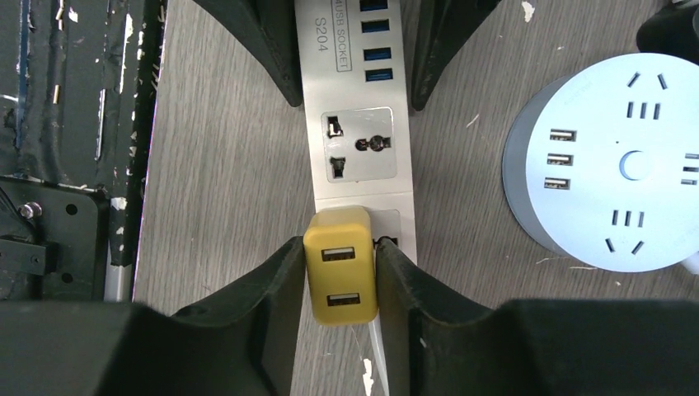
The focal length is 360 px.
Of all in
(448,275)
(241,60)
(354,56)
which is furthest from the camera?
(448,275)

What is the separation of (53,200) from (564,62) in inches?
11.51

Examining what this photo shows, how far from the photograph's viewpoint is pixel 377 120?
6.67 inches

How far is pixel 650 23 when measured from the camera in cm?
19.0

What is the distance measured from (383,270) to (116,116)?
17.5cm

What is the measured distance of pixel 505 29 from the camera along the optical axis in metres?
0.193

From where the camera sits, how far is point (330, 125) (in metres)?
0.169

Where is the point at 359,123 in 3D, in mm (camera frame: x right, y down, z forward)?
(7, -37, 169)

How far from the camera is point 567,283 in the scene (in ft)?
0.710

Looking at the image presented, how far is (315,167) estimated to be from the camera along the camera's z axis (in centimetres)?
17.2

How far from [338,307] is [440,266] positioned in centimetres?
9.8

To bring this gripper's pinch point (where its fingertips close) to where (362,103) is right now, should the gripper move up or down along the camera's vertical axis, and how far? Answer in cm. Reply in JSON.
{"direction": "up", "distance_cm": 6.5}

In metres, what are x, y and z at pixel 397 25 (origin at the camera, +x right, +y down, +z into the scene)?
(0.024, -0.081, 0.164)

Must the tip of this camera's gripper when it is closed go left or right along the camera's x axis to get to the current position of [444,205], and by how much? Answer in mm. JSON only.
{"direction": "right", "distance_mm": 61}

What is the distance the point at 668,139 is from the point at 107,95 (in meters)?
0.290

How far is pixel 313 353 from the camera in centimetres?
22.0

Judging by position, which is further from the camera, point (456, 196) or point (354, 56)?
point (456, 196)

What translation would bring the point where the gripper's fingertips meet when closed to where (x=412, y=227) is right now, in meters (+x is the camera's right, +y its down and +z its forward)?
(0.036, -0.006, 0.027)

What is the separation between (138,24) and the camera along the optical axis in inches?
7.42

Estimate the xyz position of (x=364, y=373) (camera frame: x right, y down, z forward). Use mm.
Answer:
(12, 107, 223)

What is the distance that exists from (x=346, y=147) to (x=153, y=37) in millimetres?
123

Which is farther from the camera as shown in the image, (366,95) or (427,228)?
(427,228)

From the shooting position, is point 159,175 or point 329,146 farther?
point 159,175

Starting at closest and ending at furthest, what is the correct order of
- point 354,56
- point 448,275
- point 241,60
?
point 354,56 → point 241,60 → point 448,275

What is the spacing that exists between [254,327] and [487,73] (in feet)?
0.614

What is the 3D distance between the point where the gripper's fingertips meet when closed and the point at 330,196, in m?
0.033

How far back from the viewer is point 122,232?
0.205 m
